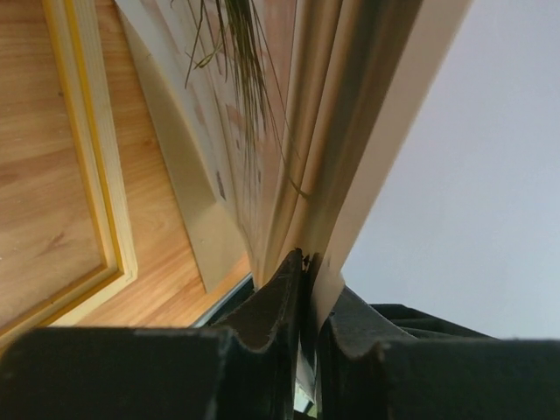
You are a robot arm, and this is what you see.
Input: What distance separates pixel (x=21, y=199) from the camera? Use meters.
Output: 0.263 m.
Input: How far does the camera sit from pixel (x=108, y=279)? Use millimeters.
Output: About 336 mm from the camera.
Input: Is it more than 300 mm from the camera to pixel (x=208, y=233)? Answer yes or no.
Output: yes
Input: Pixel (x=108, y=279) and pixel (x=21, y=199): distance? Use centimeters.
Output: Close to 10.2 cm.
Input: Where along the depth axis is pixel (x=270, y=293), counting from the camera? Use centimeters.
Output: Pixel (x=270, y=293) sits about 9.8 cm away.
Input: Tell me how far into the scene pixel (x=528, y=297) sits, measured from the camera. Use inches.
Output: About 28.0 in.
